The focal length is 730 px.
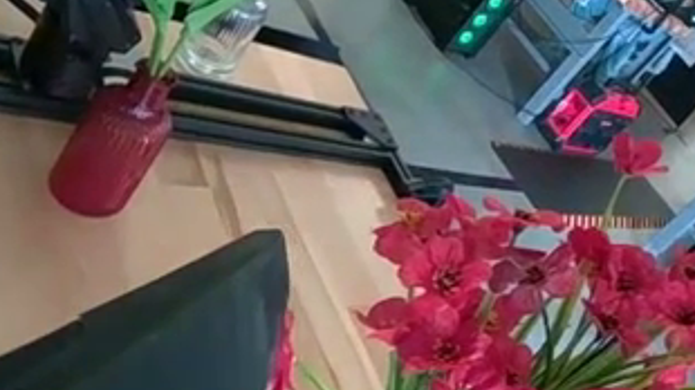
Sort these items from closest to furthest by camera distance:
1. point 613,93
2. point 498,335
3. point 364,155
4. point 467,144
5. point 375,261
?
1. point 498,335
2. point 375,261
3. point 364,155
4. point 467,144
5. point 613,93

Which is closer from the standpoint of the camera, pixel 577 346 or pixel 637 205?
pixel 577 346

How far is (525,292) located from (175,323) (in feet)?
0.73

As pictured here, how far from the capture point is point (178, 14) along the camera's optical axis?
0.50 m

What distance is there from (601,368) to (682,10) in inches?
148.34

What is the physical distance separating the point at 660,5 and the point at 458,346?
11.925 feet

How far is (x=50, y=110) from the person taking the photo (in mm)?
639

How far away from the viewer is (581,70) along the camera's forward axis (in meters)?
3.50

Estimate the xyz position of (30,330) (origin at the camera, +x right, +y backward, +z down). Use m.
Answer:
(-0.195, -0.508, 0.084)

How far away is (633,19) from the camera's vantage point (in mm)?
3330

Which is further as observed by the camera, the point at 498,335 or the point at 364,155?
the point at 364,155

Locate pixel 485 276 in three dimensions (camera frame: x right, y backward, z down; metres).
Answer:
(0.051, -0.267, 0.030)

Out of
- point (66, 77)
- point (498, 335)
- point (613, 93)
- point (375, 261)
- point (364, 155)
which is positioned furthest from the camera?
point (613, 93)

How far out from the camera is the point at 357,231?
765 millimetres

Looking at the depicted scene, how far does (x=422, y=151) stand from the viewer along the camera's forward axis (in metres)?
2.82

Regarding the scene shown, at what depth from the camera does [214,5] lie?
1.550ft

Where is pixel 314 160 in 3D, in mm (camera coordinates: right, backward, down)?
(-32, -813, -39)

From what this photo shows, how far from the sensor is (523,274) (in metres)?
0.28

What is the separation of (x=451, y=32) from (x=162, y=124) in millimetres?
3291

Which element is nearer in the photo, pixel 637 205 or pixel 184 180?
pixel 184 180

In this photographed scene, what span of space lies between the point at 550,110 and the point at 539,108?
0.221 feet

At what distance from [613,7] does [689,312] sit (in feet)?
11.23

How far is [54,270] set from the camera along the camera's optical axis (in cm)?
54.9
